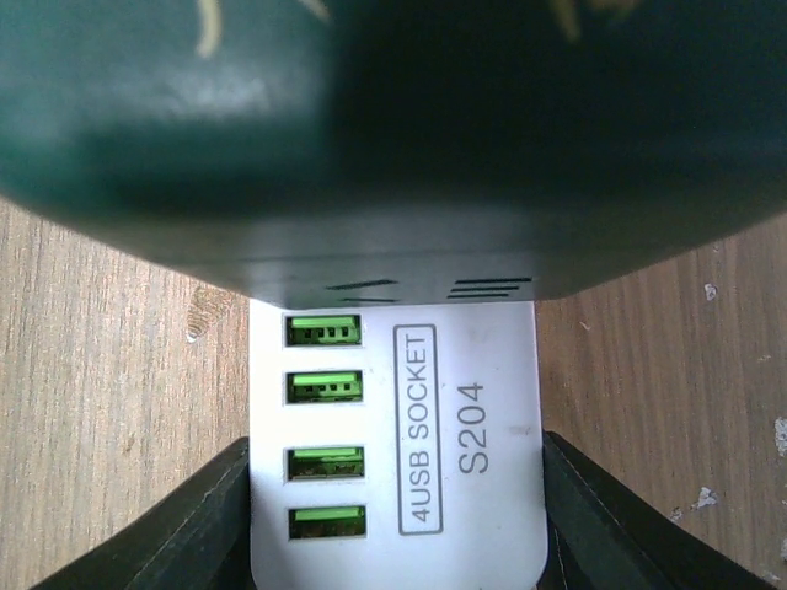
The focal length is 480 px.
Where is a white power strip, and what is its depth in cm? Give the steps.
Position in the image: (397, 473)
Edges: (251, 445), (540, 445)
Size in pixels = 540 − 251 = 289 px
Actual size ≈ 4.9 cm
Depth = focal length × actual size / size in pixels = 480 × 4.9 / 289 = 8.1 cm
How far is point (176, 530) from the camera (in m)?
0.060
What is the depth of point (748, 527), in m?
0.113
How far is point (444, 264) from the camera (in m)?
0.054
